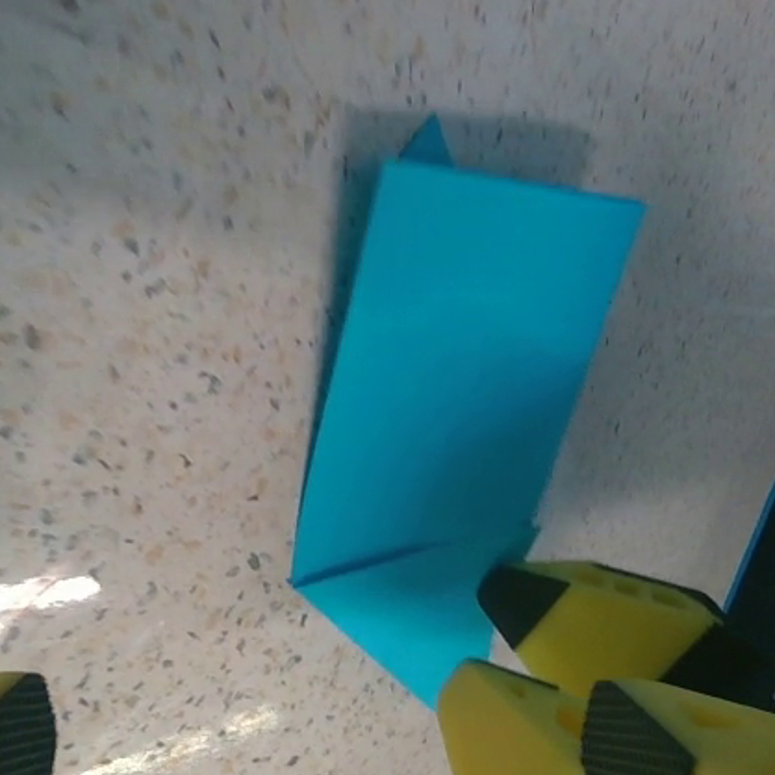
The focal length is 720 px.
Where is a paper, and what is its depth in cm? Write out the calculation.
Pixel: (486, 273)
Endpoints: (358, 644), (515, 182)
Size in pixels = sqrt((515 - 358)^2 + (644 - 182)^2) = 488 px
Real size: about 12.4 cm
Depth = focal length * real size / size in pixels = 720 * 12.4 / 488 = 18.3 cm
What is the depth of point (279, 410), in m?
0.15
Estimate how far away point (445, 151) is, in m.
0.16
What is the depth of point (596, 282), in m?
0.19
